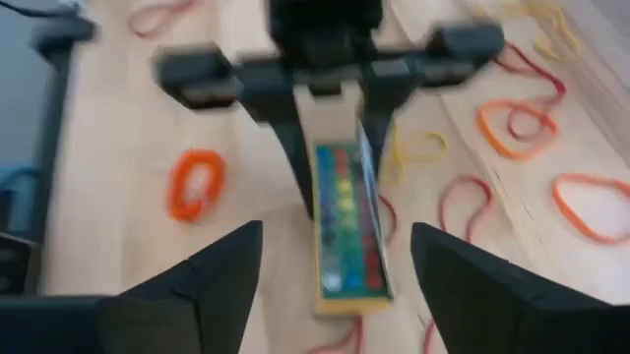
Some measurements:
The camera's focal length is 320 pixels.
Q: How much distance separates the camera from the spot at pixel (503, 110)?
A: About 10.9 inches.
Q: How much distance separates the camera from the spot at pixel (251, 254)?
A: About 3.6 inches.
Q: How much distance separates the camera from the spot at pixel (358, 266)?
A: About 4.9 inches.
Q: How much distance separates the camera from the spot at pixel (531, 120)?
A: About 10.7 inches.
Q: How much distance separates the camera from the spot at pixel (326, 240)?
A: About 5.1 inches.
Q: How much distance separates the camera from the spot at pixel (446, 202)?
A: About 9.4 inches.
